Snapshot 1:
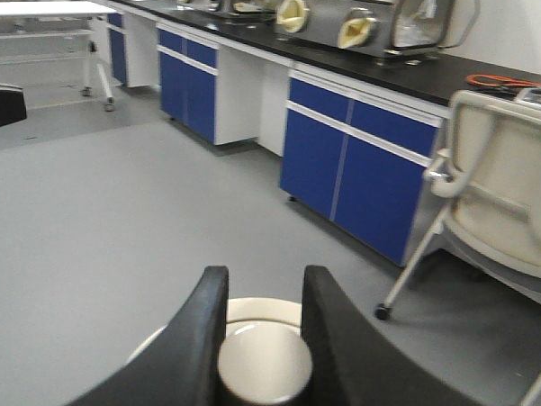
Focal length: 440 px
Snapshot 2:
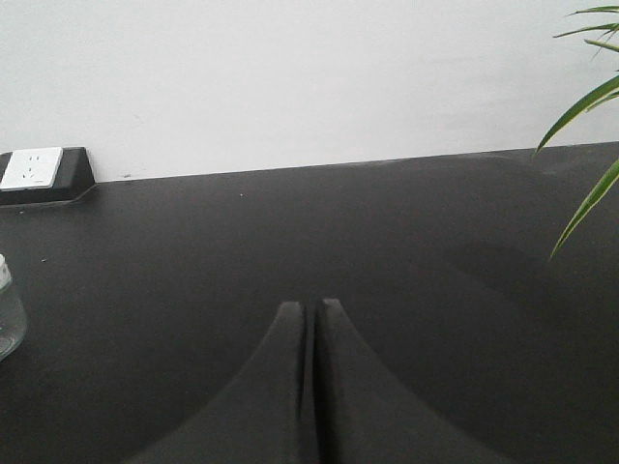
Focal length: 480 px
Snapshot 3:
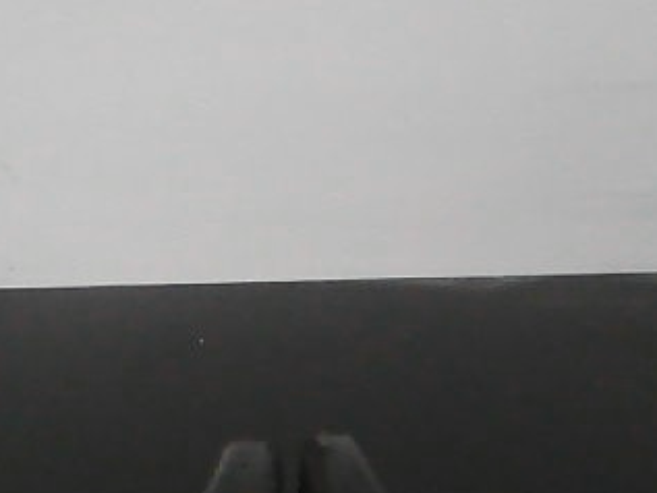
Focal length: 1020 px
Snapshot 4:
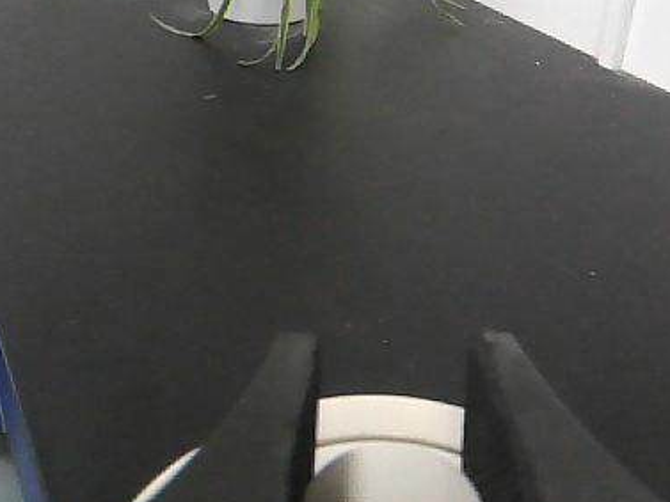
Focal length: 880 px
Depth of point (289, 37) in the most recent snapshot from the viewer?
about 3.5 feet

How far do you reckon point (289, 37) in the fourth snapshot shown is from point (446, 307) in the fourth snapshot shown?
about 1.9 feet

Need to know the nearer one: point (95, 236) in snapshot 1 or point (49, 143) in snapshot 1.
point (95, 236) in snapshot 1

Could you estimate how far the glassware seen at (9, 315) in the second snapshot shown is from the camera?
about 1.3 feet

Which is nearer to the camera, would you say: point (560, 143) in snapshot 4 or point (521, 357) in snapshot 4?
point (521, 357) in snapshot 4

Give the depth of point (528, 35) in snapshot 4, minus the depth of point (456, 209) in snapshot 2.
1.6 feet

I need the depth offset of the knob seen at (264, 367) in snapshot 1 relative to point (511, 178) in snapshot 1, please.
about -3.3 feet

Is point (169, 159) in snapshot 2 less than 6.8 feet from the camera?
yes

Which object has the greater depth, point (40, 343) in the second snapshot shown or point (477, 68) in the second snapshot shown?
point (477, 68) in the second snapshot shown

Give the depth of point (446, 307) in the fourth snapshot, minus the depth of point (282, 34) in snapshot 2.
-0.6 feet

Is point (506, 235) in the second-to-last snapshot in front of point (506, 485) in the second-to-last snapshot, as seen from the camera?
no

